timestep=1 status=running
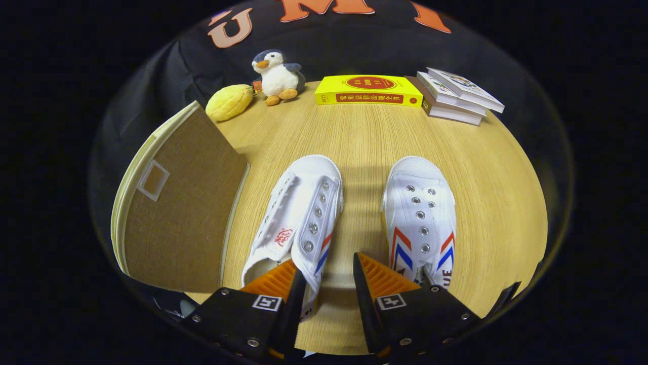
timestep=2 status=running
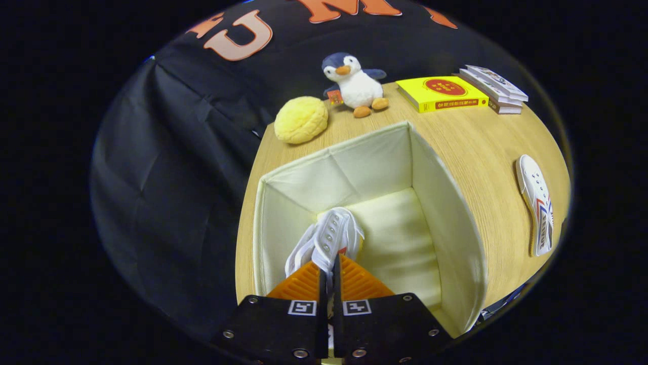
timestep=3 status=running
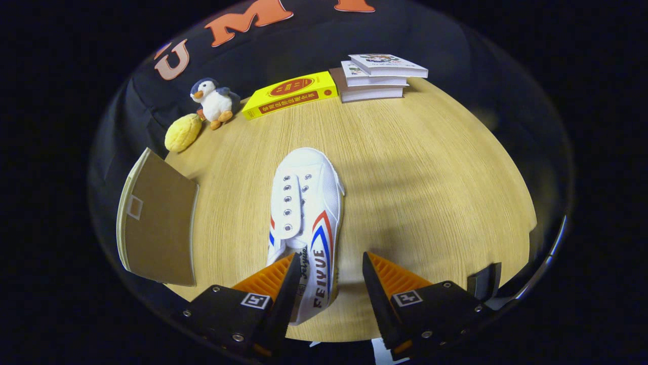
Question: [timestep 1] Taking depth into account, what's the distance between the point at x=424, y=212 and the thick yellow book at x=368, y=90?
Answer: About 0.337 metres.

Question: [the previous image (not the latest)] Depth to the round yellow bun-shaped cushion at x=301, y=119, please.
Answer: About 0.379 metres.

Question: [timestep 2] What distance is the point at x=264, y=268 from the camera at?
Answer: About 0.150 metres.

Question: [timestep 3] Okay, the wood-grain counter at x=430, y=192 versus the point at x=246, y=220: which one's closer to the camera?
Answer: The wood-grain counter at x=430, y=192.

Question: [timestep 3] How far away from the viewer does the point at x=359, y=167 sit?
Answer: About 0.240 metres.

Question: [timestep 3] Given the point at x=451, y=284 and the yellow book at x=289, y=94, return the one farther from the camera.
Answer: The yellow book at x=289, y=94.

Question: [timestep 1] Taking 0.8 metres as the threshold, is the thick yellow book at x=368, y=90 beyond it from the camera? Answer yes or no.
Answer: No.

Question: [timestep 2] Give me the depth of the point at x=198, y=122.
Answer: About 0.557 metres.

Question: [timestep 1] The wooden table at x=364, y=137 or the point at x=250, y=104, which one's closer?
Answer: The wooden table at x=364, y=137.

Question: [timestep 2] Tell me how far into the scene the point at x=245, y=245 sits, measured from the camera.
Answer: About 0.394 metres.

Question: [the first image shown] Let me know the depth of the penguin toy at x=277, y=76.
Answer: About 0.349 metres.

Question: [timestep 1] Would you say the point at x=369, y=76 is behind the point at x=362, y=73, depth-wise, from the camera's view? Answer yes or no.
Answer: No.

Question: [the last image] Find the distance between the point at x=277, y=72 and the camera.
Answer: About 0.488 metres.

